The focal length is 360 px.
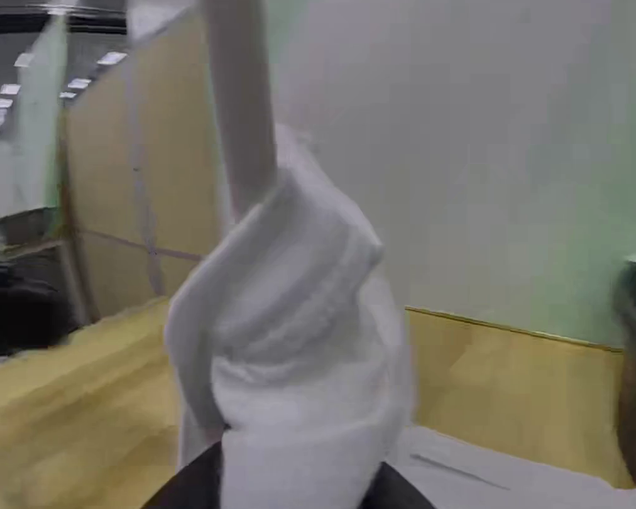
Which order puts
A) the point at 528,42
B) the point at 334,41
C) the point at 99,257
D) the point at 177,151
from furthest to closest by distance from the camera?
the point at 99,257
the point at 177,151
the point at 334,41
the point at 528,42

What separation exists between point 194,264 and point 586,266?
3.082ft

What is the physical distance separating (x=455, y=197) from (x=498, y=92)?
0.167 m

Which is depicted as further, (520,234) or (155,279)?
(155,279)

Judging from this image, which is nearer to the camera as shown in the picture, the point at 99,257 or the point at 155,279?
the point at 155,279

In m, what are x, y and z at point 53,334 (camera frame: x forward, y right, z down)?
(0.158, -0.145, 0.044)

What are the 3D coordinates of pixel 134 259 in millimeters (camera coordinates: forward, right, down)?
(1307, -735, 16)

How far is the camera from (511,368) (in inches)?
16.06

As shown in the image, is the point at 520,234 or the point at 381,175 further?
the point at 381,175

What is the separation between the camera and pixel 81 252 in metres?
1.836

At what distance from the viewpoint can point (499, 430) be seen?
30.9cm

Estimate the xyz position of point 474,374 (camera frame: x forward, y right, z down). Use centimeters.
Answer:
(40.5, 19.8, 14.8)

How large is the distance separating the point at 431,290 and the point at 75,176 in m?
1.971

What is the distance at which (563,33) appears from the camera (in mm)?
346

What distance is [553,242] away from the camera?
0.429 meters

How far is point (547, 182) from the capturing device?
419 millimetres

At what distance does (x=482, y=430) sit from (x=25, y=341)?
39.2 cm

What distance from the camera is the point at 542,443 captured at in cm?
27.9

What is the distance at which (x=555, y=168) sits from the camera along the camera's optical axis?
0.407 metres

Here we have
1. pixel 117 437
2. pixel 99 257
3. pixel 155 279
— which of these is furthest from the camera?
pixel 99 257

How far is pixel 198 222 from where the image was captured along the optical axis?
0.933 metres

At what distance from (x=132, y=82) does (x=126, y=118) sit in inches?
5.48

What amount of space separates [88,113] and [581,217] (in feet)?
5.987
